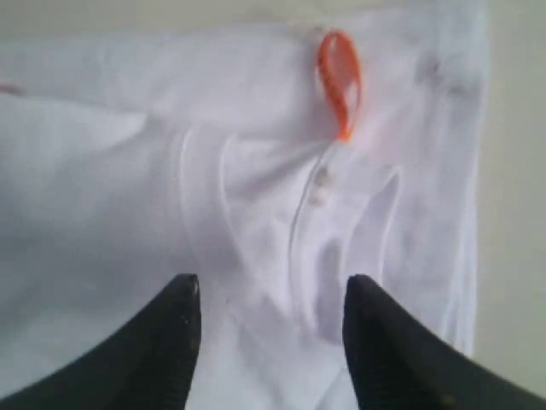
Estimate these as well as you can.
What size is the orange neck tag along its longest edge (centimeters)?
Answer:
At its longest, the orange neck tag measures roughly 4.7 centimetres.
the orange neck tag, width
Use centimeters.
Answer:
The estimated width of the orange neck tag is 1.8 centimetres.
How far does the camera sit from the orange neck tag (centimeters)?
Answer:
The range from the camera to the orange neck tag is 19.6 centimetres.
